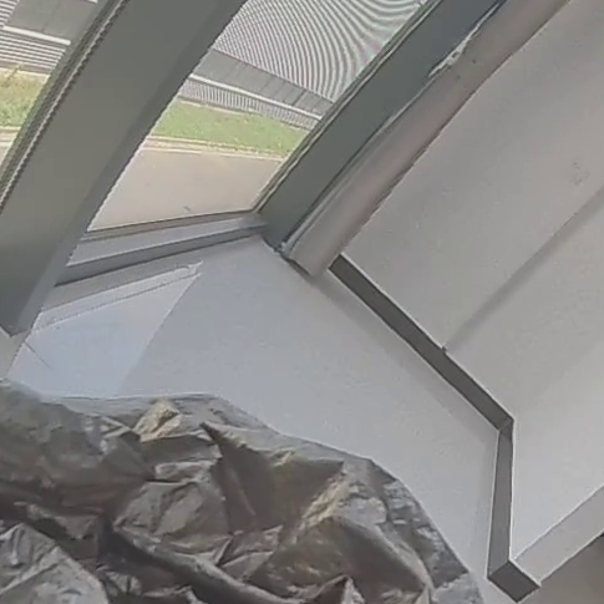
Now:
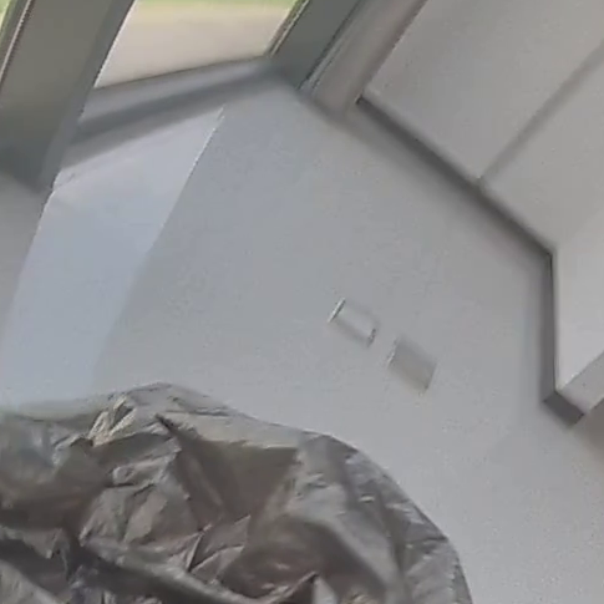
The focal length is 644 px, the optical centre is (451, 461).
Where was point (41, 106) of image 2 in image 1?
[33, 244]
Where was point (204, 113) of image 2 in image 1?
[184, 267]
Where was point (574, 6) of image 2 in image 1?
[544, 188]
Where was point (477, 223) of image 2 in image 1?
[439, 389]
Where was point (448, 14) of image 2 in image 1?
[426, 187]
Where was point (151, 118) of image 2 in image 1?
[132, 269]
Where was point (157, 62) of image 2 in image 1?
[147, 211]
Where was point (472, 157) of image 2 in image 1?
[437, 327]
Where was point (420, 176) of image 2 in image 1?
[387, 340]
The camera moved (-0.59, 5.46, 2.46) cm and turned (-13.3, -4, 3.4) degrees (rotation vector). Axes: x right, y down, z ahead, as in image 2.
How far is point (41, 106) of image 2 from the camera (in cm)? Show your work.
In image 1: (33, 244)
Lens distortion: too large to triangulate
Estimated depth: about 91.2 cm
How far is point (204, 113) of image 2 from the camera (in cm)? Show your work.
In image 1: (184, 267)
Lens distortion: too large to triangulate
Estimated depth: about 163.5 cm
